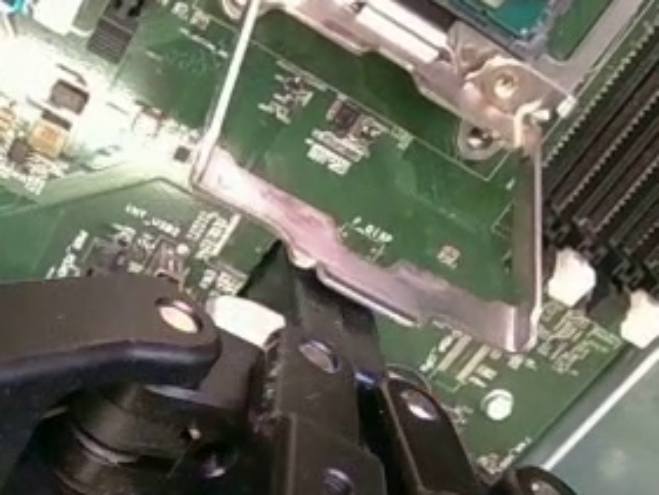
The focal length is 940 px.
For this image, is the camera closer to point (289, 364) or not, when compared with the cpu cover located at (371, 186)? yes
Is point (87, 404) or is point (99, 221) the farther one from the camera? My answer is point (99, 221).
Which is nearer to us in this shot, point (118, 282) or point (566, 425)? Point (118, 282) is the nearer one.
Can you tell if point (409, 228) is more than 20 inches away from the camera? no
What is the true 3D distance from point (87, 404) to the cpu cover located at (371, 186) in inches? About 4.2 inches apart.
